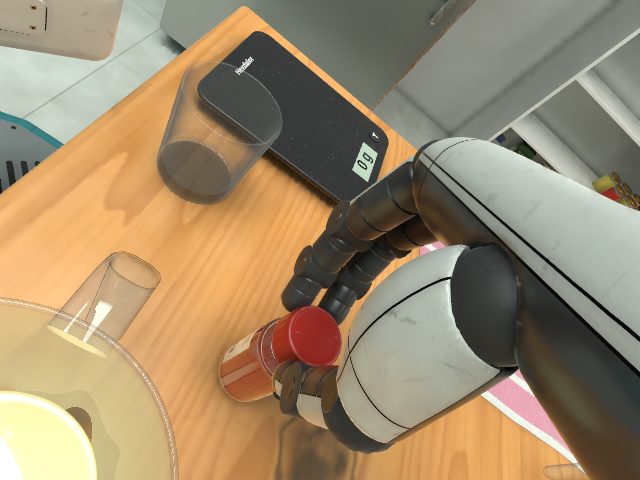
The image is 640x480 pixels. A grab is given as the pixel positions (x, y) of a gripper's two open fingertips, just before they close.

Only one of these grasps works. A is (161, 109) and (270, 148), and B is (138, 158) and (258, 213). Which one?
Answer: A

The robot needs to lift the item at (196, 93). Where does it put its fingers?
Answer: [[167, 95], [269, 157]]

